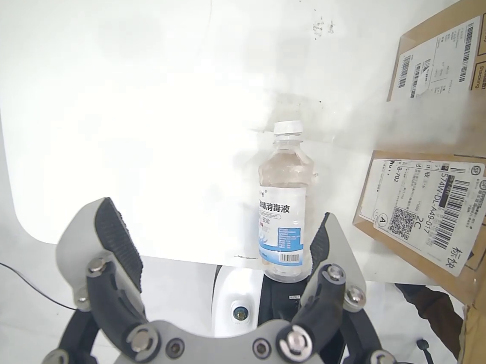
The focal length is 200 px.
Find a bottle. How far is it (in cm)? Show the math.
Location: (286, 174)
Endpoints: (286, 121), (286, 282)
Apparent span = 282 − 121 = 161 px
Real span ≈ 17.8 cm
Distance = focal length × real span ÷ apparent span = 200 × 17.8 ÷ 161 = 22.1 cm
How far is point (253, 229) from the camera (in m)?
0.289
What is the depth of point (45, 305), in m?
1.137
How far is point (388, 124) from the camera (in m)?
0.226
